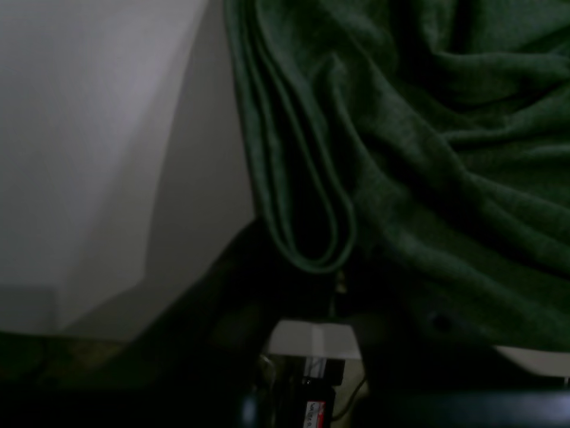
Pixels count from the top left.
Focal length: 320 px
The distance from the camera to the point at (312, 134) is 0.11 metres.
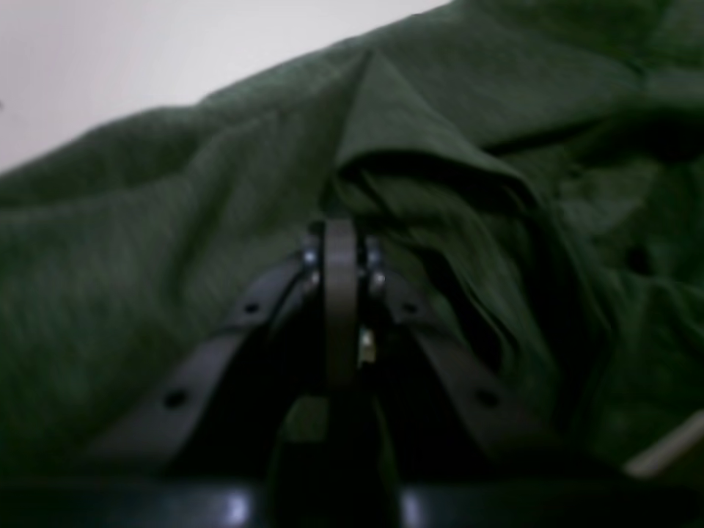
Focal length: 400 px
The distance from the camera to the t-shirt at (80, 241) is 0.12 metres.
